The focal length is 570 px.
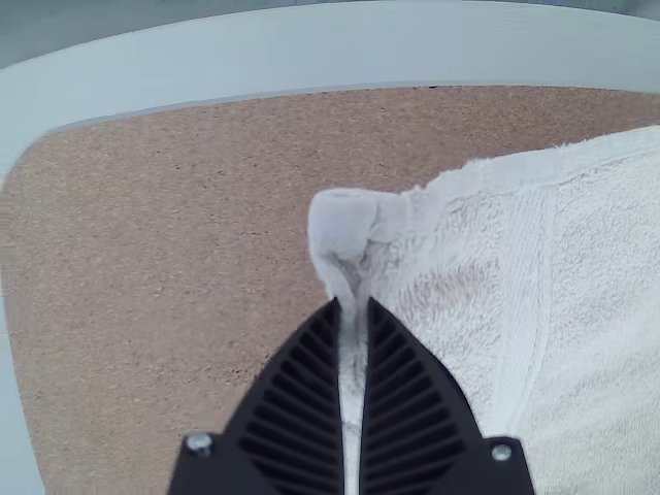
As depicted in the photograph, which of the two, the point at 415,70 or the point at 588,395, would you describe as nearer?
the point at 588,395

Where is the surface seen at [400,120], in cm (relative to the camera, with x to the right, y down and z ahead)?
(2.0, -6.2, 25.0)

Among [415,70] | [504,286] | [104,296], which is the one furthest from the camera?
[415,70]

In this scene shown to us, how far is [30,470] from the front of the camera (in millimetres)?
220

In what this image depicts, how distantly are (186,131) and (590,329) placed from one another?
0.18 meters

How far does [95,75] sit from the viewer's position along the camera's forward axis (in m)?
0.23

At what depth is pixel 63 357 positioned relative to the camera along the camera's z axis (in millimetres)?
225

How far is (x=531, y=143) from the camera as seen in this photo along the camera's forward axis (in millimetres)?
259

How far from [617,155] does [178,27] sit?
0.20 meters

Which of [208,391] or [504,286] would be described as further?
[208,391]

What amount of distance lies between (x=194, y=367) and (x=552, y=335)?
0.483ft

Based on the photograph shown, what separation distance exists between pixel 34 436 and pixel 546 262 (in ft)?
0.78

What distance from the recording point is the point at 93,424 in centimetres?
22.5

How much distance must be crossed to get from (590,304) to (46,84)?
0.26 meters

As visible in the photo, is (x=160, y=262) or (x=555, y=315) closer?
(x=555, y=315)

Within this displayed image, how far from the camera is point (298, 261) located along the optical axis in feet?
0.79

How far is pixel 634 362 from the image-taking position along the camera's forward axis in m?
0.18

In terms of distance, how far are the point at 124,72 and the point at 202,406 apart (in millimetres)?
158

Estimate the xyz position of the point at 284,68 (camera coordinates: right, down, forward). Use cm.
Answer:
(-3.3, -8.6, 24.5)

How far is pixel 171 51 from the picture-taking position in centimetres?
23.8

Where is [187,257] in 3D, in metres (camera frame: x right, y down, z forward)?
(-0.072, 0.000, 0.235)

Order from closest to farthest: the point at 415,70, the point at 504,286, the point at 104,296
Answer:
1. the point at 504,286
2. the point at 104,296
3. the point at 415,70

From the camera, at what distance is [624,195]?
0.597ft
